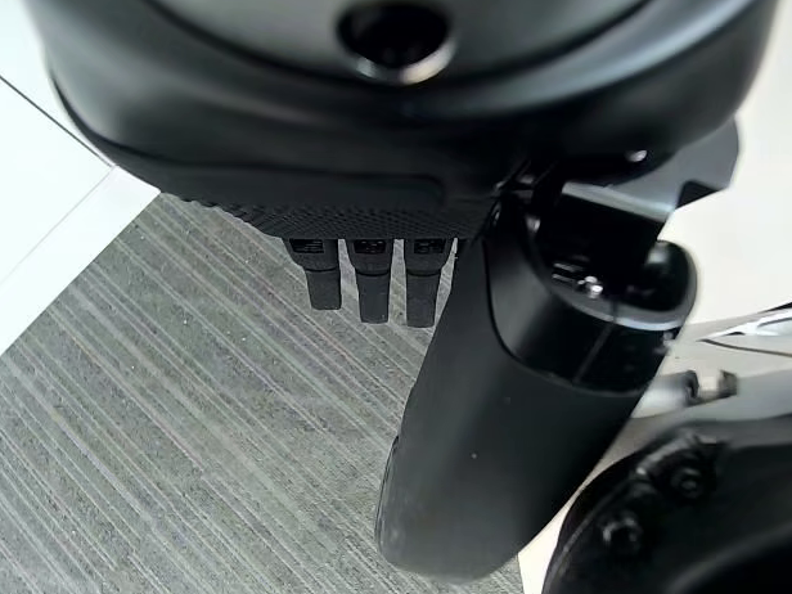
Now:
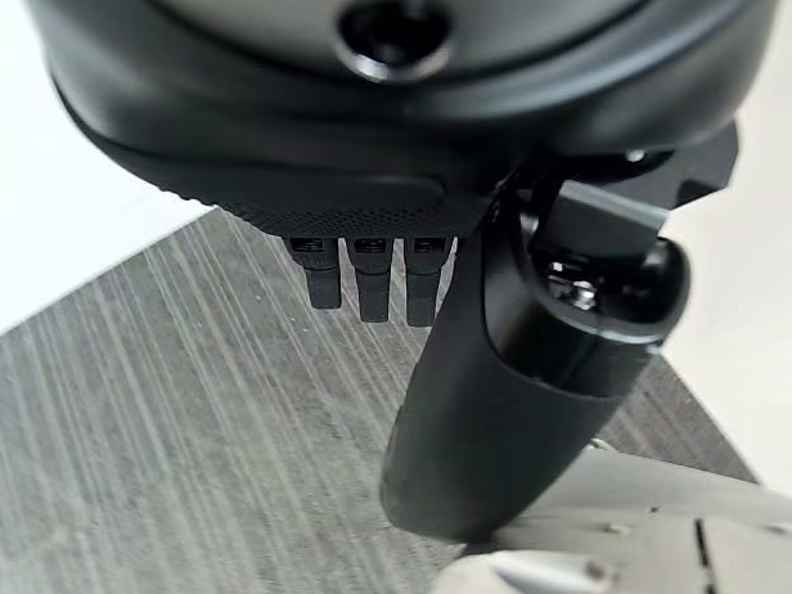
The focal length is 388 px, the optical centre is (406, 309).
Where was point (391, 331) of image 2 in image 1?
[331, 312]
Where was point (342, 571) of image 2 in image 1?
[353, 548]
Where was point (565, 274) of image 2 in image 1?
on the gripper
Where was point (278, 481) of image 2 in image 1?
[265, 490]
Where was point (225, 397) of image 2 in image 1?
[185, 430]
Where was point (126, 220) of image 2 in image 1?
[16, 284]
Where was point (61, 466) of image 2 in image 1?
[36, 554]
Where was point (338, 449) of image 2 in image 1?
[314, 440]
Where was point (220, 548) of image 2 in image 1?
[228, 573]
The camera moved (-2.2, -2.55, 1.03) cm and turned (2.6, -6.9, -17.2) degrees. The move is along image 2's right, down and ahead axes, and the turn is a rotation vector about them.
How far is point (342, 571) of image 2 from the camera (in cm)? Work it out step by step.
Match in image 1: (353, 548)
Lens distortion: small
Corrected for the turn = (353, 548) rotated by (-2.6, 6.9, 17.2) degrees = (327, 548)
Parallax in y = 548 − 571 = -23 px
Pixels from centre = 548 − 309 = 239 px
Depth = (focal length × move down − pixels from centre × move ahead) / parallax = (388 × (-2.55) − 239 × 1.03) / (-23) = (-989.4 − 246.17) / (-23) = -1235.57 / (-23) = 53.7 cm
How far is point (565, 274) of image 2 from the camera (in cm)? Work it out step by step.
Match in image 1: it moves with the camera, so can't triangulate
Depth ≈ 6.7 cm
